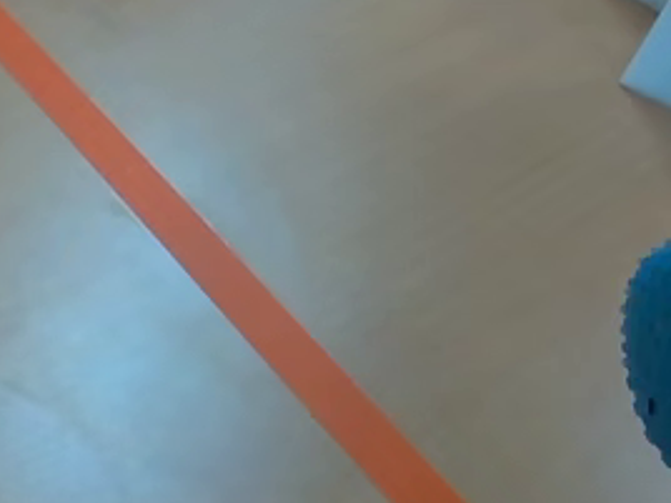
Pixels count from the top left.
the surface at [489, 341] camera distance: 14.1 in
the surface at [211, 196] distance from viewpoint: 14.6 in
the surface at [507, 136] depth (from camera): 16.5 in
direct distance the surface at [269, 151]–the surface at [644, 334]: 11.4 in
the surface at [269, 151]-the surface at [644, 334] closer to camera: the surface at [644, 334]
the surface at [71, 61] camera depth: 15.7 in
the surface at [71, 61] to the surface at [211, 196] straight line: 3.5 in
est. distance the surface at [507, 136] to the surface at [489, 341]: 4.0 in
